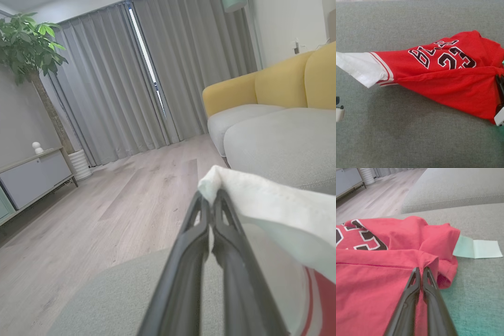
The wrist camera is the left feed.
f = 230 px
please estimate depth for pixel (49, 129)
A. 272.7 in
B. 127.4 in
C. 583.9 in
B
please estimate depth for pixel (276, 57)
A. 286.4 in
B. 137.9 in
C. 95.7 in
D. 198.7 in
C
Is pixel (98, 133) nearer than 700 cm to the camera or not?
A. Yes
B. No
A
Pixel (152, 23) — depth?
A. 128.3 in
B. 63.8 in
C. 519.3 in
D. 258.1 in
A
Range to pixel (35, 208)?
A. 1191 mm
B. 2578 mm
B
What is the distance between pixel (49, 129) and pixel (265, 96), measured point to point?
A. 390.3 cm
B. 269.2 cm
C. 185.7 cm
B
